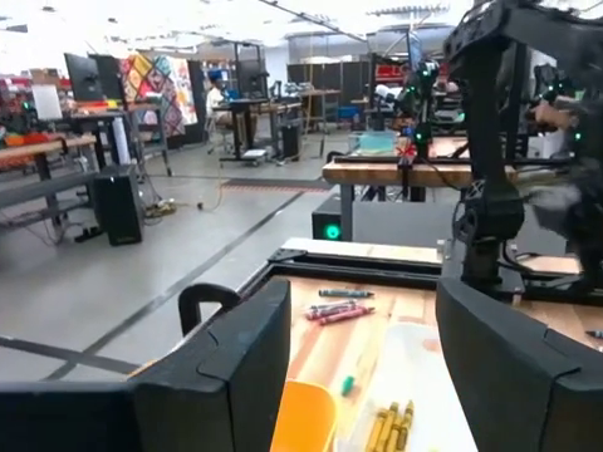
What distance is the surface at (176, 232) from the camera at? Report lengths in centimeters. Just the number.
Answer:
361.3
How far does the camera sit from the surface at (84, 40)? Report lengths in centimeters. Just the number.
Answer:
515.7
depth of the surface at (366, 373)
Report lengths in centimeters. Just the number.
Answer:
49.4
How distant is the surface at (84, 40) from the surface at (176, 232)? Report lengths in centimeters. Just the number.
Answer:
320.4
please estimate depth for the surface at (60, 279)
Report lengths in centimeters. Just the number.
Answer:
286.7
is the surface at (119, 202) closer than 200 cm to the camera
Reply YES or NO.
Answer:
NO.
